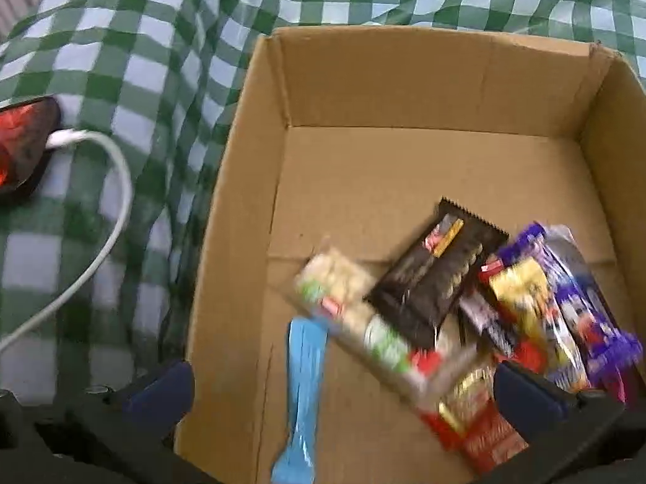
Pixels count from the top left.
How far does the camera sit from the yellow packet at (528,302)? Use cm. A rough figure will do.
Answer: 25 cm.
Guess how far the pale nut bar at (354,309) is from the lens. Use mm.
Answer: 275 mm.
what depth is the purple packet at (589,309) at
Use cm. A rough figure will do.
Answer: 25 cm.
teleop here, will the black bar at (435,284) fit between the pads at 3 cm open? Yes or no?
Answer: No.
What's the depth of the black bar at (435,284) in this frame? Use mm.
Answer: 271 mm.
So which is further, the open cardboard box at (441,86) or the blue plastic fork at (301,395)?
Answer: The open cardboard box.
